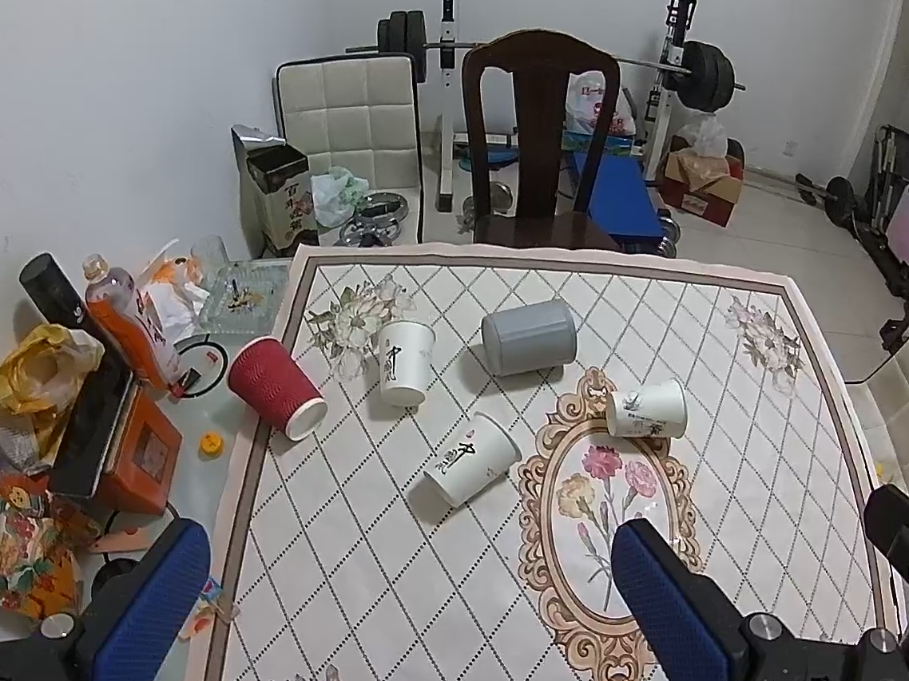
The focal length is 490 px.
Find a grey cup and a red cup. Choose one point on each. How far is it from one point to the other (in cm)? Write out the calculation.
Grey cup: pixel (528, 337), depth ≈ 57.4 cm
Red cup: pixel (276, 387), depth ≈ 56.0 cm
Gap across the image ≈ 30.3 cm
Depth gap = 57.4 - 56.0 = 1.4 cm
Straight-line distance = √(gap across the image² + depth gap²) = √(30.3² + 1.4²) = 30.3 cm
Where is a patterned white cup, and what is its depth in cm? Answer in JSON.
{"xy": [648, 407], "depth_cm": 52.3}
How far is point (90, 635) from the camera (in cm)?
6.8
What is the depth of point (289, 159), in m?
1.071
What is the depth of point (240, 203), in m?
1.126
